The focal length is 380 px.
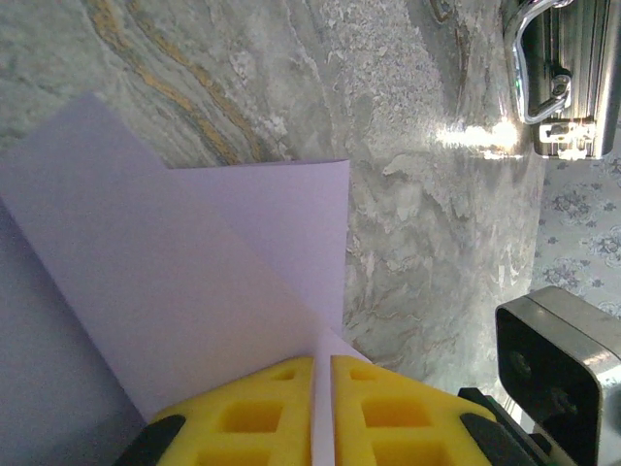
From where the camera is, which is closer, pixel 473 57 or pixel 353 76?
pixel 353 76

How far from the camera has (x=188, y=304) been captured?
7.0 centimetres

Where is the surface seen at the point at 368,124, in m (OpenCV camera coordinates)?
(0.017, -0.035, 0.122)

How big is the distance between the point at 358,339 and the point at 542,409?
66 millimetres

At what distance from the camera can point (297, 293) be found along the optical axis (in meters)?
0.099

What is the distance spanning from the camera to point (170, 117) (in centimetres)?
6.7

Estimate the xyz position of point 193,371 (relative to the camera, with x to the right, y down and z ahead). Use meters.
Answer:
(-0.023, 0.026, 0.071)

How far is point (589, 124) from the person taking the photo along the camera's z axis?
32.2 cm

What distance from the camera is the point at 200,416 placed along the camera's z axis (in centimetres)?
6.4

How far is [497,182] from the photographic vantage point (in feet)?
0.926

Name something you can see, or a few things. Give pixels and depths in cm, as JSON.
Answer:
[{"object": "folded lilac paper", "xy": [194, 291], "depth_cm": 7.1}]

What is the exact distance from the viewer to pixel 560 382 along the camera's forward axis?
11.4cm

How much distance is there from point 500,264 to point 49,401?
0.344 m

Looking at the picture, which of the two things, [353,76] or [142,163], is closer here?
[142,163]

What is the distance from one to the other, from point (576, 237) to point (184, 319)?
0.664 meters

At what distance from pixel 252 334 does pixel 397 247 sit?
86mm

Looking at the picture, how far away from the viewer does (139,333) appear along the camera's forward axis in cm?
6.4

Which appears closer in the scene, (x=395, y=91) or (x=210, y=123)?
(x=210, y=123)
